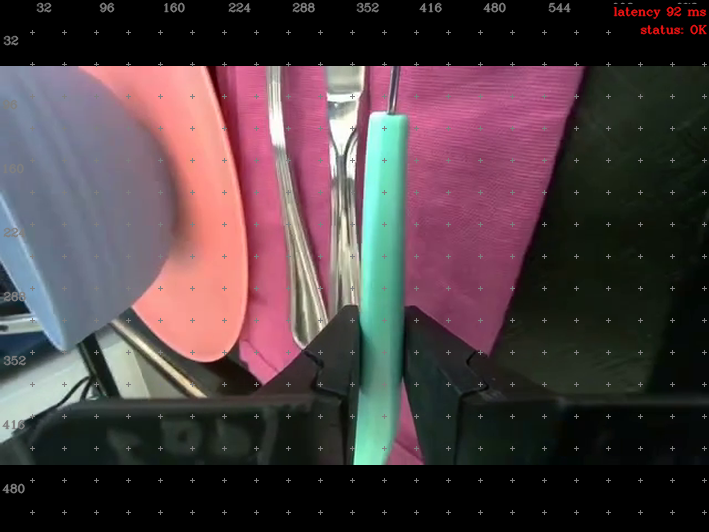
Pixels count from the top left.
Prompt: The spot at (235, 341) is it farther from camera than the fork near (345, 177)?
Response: yep

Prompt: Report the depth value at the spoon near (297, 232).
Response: 13.7 cm

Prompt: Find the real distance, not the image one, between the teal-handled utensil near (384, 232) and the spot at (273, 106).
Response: 7.2 cm

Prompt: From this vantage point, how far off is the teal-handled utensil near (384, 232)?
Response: 8.2 cm

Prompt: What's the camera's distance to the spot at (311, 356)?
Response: 7.2 cm

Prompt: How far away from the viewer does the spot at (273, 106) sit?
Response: 12.4 cm

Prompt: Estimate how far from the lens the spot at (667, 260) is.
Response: 7.2 cm

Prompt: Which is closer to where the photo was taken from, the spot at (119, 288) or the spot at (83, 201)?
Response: the spot at (83, 201)

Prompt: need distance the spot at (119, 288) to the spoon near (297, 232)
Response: 10.1 cm

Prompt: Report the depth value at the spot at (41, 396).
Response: 272.9 cm

